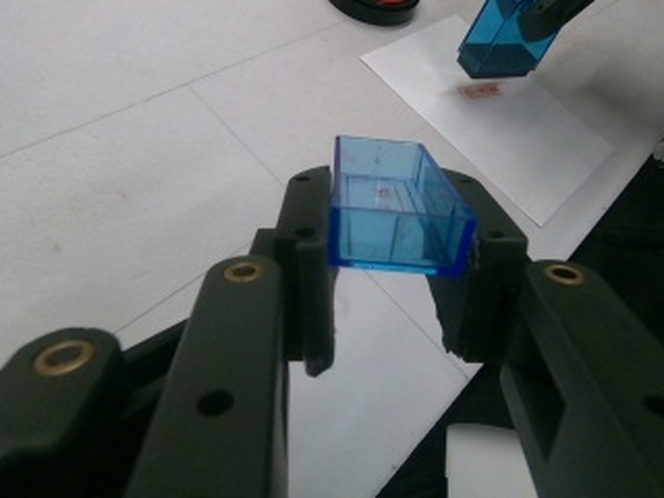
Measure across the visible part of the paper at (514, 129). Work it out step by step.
Real span ≈ 14.7 cm
Opposite edges: (413, 34), (577, 188)
Span in the image = √((577 - 413)² + (188 - 34)²) = 225 px
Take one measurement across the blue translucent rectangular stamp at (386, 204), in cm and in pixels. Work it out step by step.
Real span ≈ 2.9 cm
Opposite edges: (332, 200), (471, 212)
Span in the image = √((471 - 332)² + (212 - 200)²) = 140 px
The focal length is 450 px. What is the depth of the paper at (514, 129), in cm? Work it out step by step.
Depth = focal length · real span / span in the image = 450 · 14.7 / 225 = 29.4 cm
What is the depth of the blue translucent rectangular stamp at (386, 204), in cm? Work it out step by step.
Depth = focal length · real span / span in the image = 450 · 2.9 / 140 = 9.3 cm
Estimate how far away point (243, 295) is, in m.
0.07
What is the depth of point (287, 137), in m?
0.23
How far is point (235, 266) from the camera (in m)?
0.08
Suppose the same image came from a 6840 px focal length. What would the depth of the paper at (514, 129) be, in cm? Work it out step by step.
Depth = focal length · real span / span in the image = 6840 · 14.7 / 225 = 446.9 cm
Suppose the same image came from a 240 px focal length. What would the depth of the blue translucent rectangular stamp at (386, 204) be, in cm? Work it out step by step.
Depth = focal length · real span / span in the image = 240 · 2.9 / 140 = 5.0 cm
